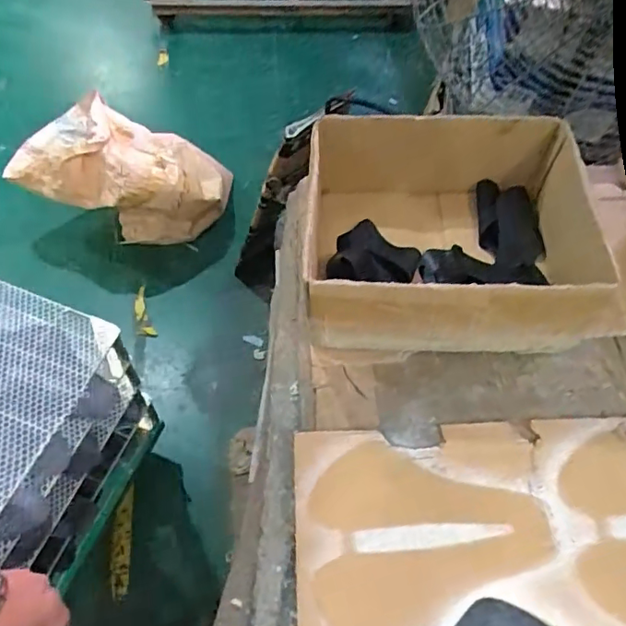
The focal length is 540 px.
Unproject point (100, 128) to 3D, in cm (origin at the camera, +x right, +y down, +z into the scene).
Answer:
(-58.4, -50.7, 147.2)

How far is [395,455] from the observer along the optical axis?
59.3 centimetres

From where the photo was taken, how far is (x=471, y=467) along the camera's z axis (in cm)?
59.2

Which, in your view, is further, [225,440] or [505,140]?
[225,440]

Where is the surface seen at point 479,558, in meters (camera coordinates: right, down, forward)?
(0.168, 0.247, 0.549)

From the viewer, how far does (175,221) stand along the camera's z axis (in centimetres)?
171.0

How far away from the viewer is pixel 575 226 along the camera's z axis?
646 millimetres

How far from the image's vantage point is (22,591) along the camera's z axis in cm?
54.0

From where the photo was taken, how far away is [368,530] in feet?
1.835

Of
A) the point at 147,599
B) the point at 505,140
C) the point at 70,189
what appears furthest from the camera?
the point at 70,189

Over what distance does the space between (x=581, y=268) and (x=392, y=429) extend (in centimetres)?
27.8

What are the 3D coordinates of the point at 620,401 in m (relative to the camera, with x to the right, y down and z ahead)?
(0.361, 0.104, 0.637)

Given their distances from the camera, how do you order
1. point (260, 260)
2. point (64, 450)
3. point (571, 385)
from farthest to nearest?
point (260, 260)
point (64, 450)
point (571, 385)

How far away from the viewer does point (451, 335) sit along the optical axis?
0.623 m

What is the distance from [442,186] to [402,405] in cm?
33.8

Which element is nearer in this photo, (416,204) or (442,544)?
(442,544)

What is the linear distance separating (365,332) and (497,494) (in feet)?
0.732

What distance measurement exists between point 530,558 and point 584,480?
0.341ft

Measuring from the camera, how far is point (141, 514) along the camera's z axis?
1.343m

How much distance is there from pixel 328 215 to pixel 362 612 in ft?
1.702

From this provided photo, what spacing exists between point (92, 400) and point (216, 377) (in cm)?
61.4

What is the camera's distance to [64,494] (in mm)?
942

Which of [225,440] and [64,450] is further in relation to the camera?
[225,440]
